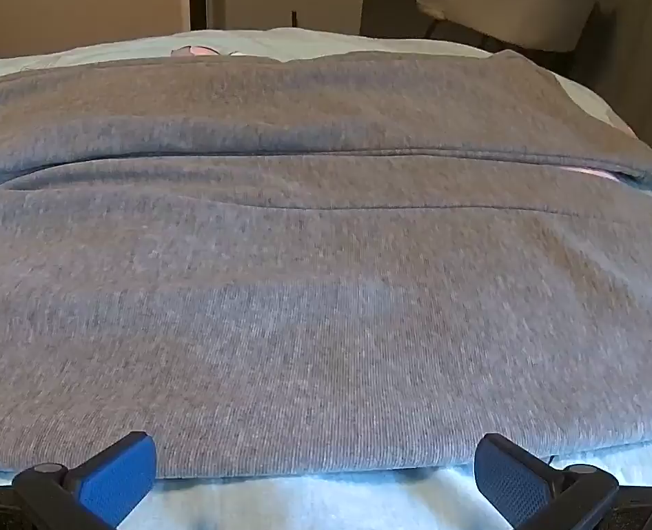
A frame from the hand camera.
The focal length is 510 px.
Prompt: What's the z-distance of the spot at pixel (338, 164) from the camera? Roughly is fine.
Response: Depth: 0.38 metres.

Prompt: Estimate how far from the lens the spot at pixel (135, 76) is. Roughly is fine.
Response: 0.49 metres.

Prompt: I'd like to know the distance between the spot at pixel (333, 213) and the spot at pixel (135, 76). Roughly is fine.
Response: Just about 0.30 metres.

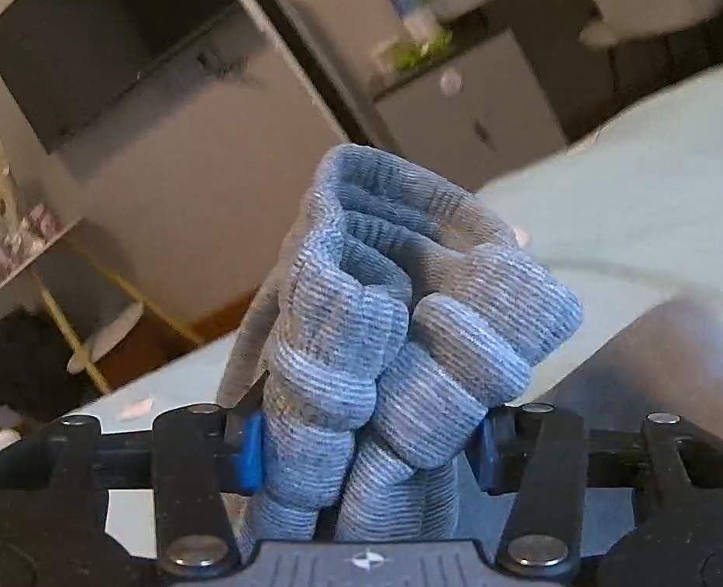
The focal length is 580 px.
Prompt: What's the z-distance of the spot at pixel (15, 500) from the camera? Roughly is fine.
Response: Depth: 0.06 metres.

Prompt: Estimate how far from the lens the spot at pixel (235, 165) is. Roughly is fine.
Response: 1.90 metres.

Prompt: I'd like to know the distance between the spot at pixel (273, 175) and the spot at pixel (15, 500). Roughly is fine.
Response: Just about 1.91 metres.

